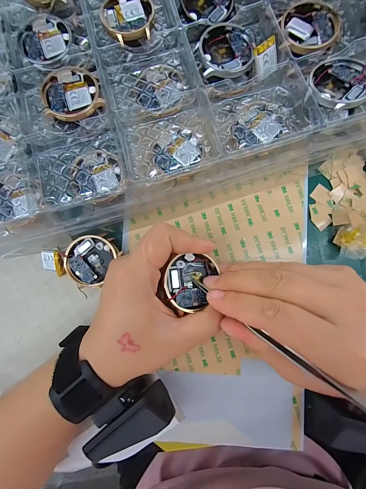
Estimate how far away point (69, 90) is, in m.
0.186
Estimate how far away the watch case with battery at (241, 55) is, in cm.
18.5
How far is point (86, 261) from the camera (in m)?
0.204
